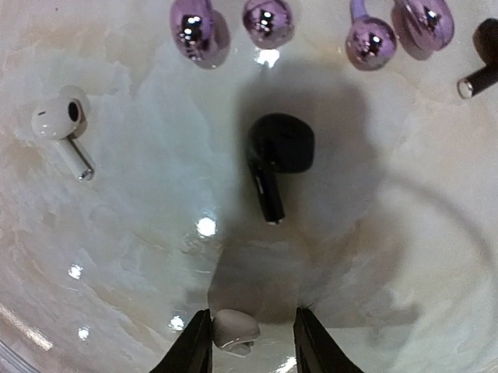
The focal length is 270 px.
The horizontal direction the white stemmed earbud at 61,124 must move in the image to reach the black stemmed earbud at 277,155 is right.
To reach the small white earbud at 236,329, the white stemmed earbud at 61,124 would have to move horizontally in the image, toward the right.
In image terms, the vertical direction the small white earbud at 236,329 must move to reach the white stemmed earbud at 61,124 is up.
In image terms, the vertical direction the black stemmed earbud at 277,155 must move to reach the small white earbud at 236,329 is down.
